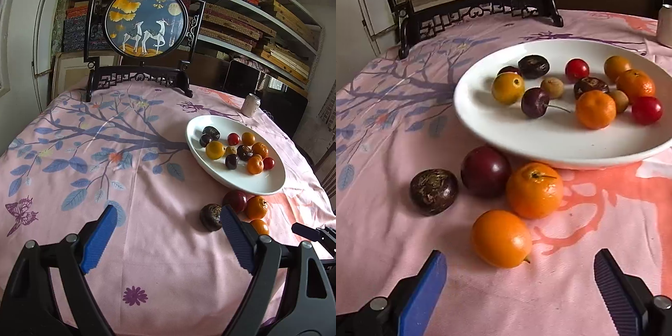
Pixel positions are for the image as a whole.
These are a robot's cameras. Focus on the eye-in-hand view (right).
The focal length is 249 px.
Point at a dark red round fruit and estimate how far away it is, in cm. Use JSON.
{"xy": [486, 171], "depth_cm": 18.0}
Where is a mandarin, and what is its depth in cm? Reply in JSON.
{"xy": [534, 190], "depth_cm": 16.2}
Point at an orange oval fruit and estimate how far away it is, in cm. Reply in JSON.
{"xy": [501, 238], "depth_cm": 14.8}
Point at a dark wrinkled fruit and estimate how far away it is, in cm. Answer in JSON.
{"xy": [433, 192], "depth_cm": 18.4}
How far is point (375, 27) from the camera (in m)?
1.06
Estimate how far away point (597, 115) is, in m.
0.21
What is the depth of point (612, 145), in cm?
21.2
